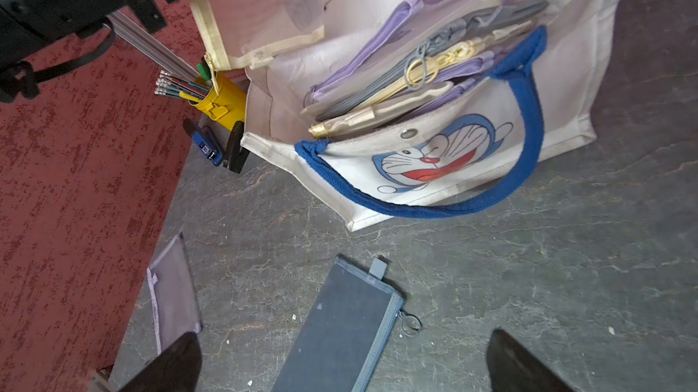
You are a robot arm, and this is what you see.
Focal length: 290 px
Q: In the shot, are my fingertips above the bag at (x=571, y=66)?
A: No
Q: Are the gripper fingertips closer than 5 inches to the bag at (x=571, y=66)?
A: No
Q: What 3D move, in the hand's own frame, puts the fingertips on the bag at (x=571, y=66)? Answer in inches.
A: Right by 7.6 inches, then up by 2.4 inches, then forward by 7.8 inches
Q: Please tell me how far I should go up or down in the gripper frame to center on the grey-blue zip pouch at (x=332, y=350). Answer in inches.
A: Down by 11.0 inches
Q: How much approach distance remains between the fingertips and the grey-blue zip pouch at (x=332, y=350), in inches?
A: 8.0 inches
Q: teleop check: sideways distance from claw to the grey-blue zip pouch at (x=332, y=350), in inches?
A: Left by 0.3 inches
